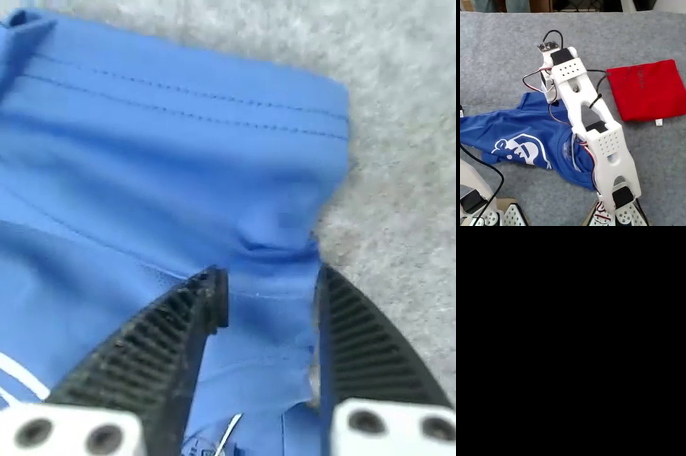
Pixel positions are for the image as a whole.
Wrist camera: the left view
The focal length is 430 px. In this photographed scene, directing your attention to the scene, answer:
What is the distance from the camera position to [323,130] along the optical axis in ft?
0.435

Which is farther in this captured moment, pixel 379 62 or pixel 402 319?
pixel 402 319

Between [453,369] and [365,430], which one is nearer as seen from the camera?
[365,430]

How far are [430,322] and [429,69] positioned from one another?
10.0 centimetres

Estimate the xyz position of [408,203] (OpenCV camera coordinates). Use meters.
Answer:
(0.063, -0.008, 0.147)

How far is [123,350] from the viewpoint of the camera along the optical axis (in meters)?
0.097

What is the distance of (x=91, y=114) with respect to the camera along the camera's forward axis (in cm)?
13.4

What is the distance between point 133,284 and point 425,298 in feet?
0.370

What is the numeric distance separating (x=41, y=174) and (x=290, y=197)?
0.082 meters

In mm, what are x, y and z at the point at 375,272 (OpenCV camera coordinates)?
(57, 17, 163)

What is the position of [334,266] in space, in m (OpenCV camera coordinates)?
(0.041, 0.015, 0.163)

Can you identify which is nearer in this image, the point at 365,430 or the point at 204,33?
the point at 365,430

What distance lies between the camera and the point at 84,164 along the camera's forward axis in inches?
5.60

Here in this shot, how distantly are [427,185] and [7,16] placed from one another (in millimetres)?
141

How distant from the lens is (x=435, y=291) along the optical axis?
0.539 ft

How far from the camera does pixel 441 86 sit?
127 mm

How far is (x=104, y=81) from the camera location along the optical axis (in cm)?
13.1

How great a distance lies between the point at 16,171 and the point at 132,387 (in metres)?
0.091

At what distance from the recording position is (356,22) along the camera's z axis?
121 mm

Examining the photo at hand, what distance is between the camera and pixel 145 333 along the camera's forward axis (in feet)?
0.337

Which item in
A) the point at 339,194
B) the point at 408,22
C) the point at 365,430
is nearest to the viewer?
the point at 365,430

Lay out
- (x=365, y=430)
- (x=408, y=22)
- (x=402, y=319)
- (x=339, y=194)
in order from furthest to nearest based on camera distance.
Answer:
(x=402, y=319), (x=339, y=194), (x=408, y=22), (x=365, y=430)

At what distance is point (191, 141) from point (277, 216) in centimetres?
3.8
